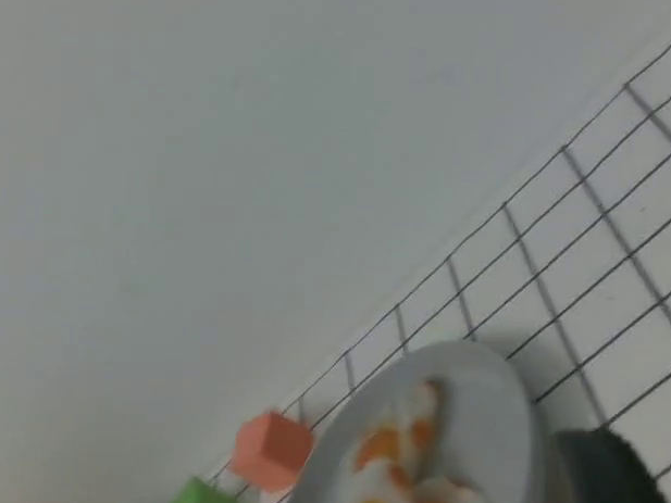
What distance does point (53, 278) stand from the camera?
615mm

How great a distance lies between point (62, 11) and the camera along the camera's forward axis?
1.713 feet

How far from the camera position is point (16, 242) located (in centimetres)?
59.9

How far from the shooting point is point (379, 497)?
477 millimetres

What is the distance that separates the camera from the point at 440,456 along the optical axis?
0.494m

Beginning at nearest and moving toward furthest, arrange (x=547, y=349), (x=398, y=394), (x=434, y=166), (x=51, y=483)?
(x=547, y=349) → (x=398, y=394) → (x=434, y=166) → (x=51, y=483)

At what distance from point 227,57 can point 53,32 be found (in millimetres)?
94

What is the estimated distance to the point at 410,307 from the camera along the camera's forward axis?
608 millimetres

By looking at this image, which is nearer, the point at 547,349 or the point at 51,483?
the point at 547,349

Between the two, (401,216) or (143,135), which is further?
(401,216)

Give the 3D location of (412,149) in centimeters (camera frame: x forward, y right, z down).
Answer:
(58.5, 4.5, -6.0)

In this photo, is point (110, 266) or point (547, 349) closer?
point (547, 349)

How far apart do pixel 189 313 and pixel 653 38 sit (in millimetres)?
323

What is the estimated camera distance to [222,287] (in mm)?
628

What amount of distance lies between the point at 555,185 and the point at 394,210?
100mm

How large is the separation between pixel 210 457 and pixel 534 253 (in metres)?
0.301

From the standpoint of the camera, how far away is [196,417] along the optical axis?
0.686 metres

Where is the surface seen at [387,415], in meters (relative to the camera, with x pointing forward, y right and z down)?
(0.537, 0.028, 0.090)

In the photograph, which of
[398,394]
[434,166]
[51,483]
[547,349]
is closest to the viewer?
[547,349]

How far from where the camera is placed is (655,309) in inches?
17.12

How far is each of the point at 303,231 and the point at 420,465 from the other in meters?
0.175

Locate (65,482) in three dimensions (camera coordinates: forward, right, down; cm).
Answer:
(71.2, -19.7, 17.0)

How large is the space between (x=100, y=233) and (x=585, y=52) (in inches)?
11.93
